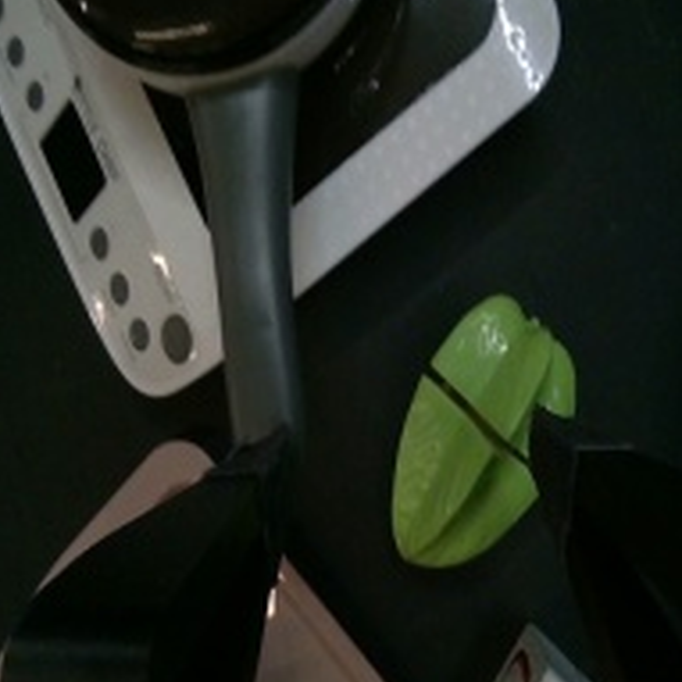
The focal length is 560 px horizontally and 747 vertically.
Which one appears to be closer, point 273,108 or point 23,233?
point 273,108

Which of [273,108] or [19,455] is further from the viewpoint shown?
[19,455]

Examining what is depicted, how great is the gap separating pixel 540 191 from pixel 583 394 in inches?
2.34

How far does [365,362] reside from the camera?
0.21 m

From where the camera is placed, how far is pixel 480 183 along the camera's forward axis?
8.30 inches

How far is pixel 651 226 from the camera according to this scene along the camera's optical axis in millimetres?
201

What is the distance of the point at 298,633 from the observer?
0.672 feet

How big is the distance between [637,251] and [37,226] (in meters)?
0.24

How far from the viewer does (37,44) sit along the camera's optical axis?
8.53 inches

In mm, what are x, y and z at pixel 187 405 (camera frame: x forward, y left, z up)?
(230, 61, -20)

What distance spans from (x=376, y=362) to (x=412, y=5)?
0.310 ft

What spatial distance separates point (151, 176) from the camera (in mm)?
206

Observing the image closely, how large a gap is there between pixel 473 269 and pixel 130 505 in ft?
0.48

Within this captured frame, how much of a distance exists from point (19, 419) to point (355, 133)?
16.6 centimetres

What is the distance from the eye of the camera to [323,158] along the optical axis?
192mm

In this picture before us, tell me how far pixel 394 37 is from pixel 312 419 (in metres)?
0.11

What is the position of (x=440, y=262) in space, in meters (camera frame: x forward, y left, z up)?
(0.212, -0.038, 0.022)

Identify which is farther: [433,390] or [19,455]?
[19,455]

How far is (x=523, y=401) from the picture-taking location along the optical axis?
17.7cm

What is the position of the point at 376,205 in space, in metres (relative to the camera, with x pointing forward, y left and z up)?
(0.187, -0.012, 0.034)

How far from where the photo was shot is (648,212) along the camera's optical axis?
0.20 metres
